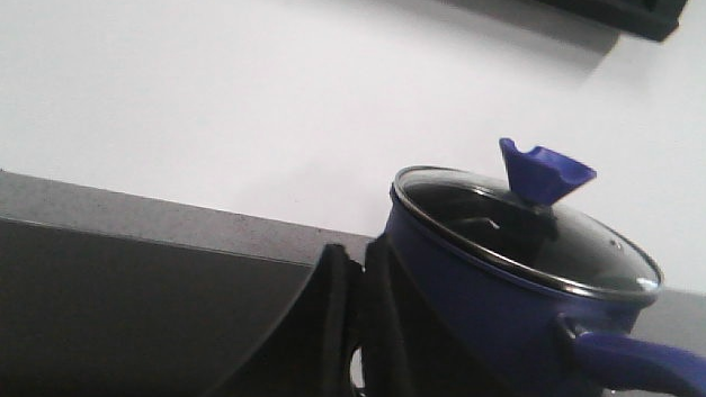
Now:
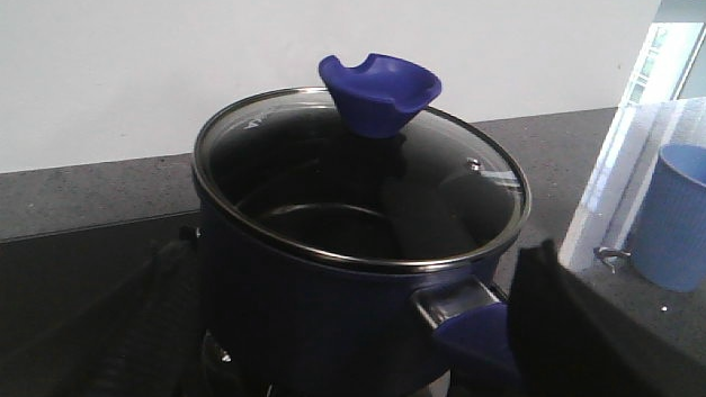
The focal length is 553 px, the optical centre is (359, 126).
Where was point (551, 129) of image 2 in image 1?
[682, 307]
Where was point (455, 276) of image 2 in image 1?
[596, 311]
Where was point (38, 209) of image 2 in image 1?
[227, 238]
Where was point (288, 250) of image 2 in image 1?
[466, 250]
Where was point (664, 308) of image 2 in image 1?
out of view
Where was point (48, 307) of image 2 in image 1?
[228, 305]
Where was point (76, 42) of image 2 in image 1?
[290, 118]
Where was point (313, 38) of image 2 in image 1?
[466, 158]
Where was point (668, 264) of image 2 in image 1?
out of view
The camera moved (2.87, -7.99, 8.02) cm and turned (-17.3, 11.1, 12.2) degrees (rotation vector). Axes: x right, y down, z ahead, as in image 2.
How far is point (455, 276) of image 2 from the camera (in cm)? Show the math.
Match in image 1: (596, 311)
Lens distortion: small
Without the rotation = (596, 311) rotated by (17.3, -11.1, -12.2) degrees = (484, 95)
Parallax in y = 95 - 276 = -181 px
Pixels from centre = 95 - 126 = -31 px
Depth = (focal length * move down - pixels from centre * move ahead) / parallax = (553 * (-7.99) - (-31) * 8.02) / (-181) = (-4418.47 - (-248.62)) / (-181) = -4169.85 / (-181) = 23.0 cm
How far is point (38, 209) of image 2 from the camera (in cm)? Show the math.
Match in image 1: (227, 238)
Lens distortion: small
Without the rotation = (227, 238) rotated by (17.3, -11.1, -12.2) degrees = (122, 110)
Parallax in y = 110 - 209 = -99 px
Pixels from centre = 110 - 126 = -16 px
Depth = (focal length * move down - pixels from centre * move ahead) / parallax = (553 * (-7.99) - (-16) * 8.02) / (-99) = (-4418.47 - (-128.32)) / (-99) = -4290.15 / (-99) = 43.3 cm
